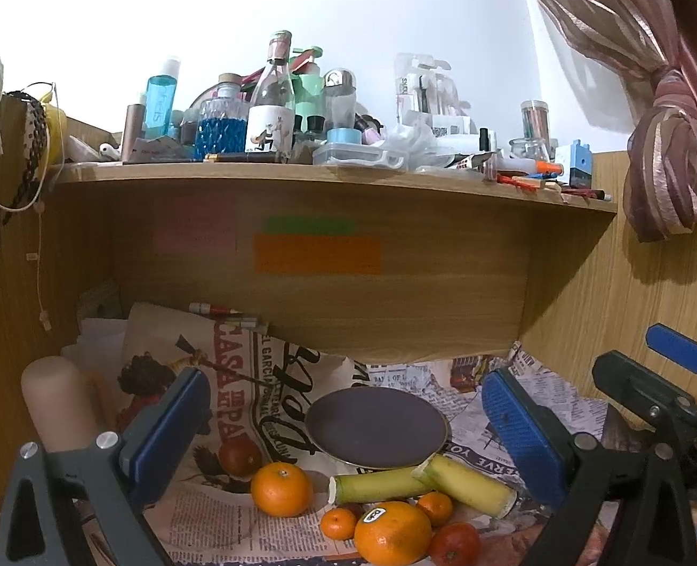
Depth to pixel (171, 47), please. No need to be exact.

40 centimetres

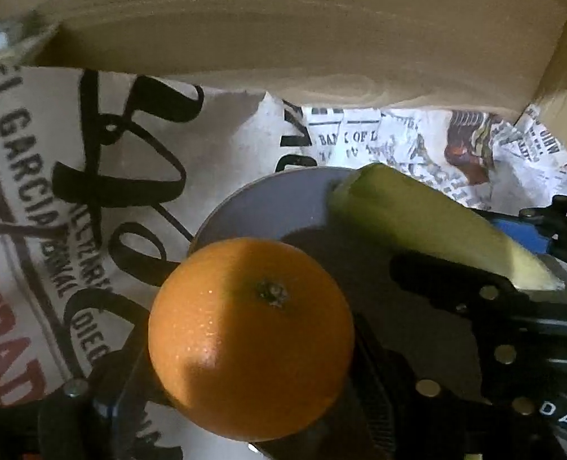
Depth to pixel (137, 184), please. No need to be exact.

16 centimetres

